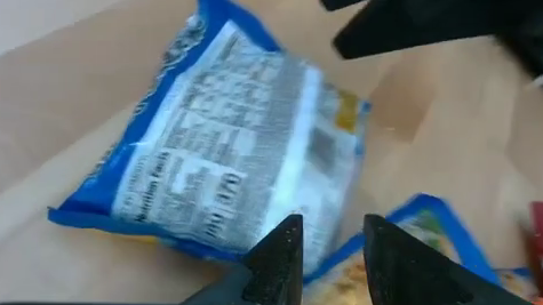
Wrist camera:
Q1. How far off is the surface at (157,64) from whoever took this picture?
1) 2.4 inches
2) 13.8 inches
3) 7.7 inches
4) 4.4 inches
A1. 3)

Q2. The surface at (366,149) vs the surface at (164,46): is the first one nearer the camera?
1) No
2) Yes
A2. 1)

Q3. From the surface at (366,149), how far is the surface at (425,230)?
1) 5.6 inches
2) 2.3 inches
3) 3.6 inches
4) 1.4 inches
A3. 3)

Q4. How far away does the surface at (1,251) sit from the point where this was shot?
1) 9.7 inches
2) 5.2 inches
3) 18.0 inches
A4. 2)

Q5. From this vantage point, how far off is the surface at (425,230)?
1) 6.3 inches
2) 3.6 inches
3) 2.0 inches
4) 11.2 inches
A5. 1)

